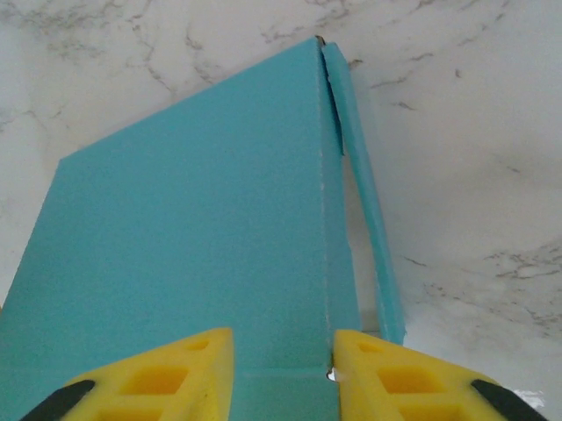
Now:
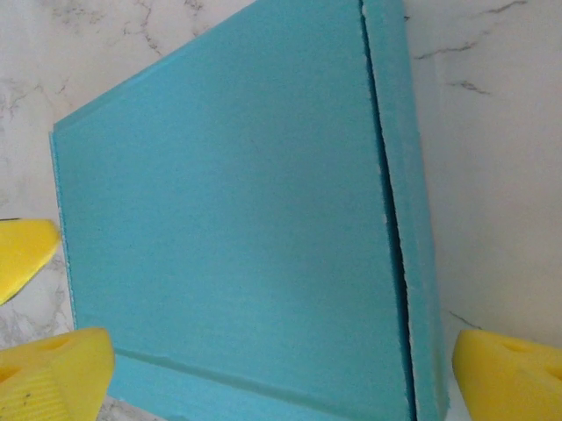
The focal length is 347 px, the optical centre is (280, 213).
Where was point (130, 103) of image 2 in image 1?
[147, 122]
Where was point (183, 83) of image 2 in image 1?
[199, 105]
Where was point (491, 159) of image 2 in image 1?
[421, 151]
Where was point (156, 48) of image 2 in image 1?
[160, 79]
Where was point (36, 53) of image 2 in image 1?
[27, 81]
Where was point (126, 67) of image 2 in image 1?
[129, 93]
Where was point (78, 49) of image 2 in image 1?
[77, 79]
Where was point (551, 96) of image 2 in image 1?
[451, 110]
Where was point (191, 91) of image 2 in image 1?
[207, 111]
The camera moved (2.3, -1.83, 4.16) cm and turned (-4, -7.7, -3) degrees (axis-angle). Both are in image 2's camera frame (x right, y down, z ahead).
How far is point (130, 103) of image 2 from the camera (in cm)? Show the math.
Match in image 1: (147, 122)
Lens distortion: small
Without the rotation = (147, 122) rotated by (4, 7.7, 3) degrees = (201, 94)
Disparity in x = 201 - 130 = 71 px
Pixels from centre = 201 - 280 = -79 px
Depth = (focal length × move right - pixels from centre × move ahead) / disparity = (347 × 2.3 - (-79) × 4.16) / 71 = (798.1 - (-328.64)) / 71 = 1126.74 / 71 = 15.9 cm
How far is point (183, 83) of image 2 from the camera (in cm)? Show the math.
Match in image 1: (199, 105)
Lens distortion: small
Without the rotation = (199, 105) rotated by (4, 7.7, 3) degrees = (252, 77)
Disparity in x = 252 - 183 = 69 px
Pixels from centre = 252 - 280 = -28 px
Depth = (focal length × move right - pixels from centre × move ahead) / disparity = (347 × 2.3 - (-28) × 4.16) / 69 = (798.1 - (-116.48)) / 69 = 914.58 / 69 = 13.3 cm
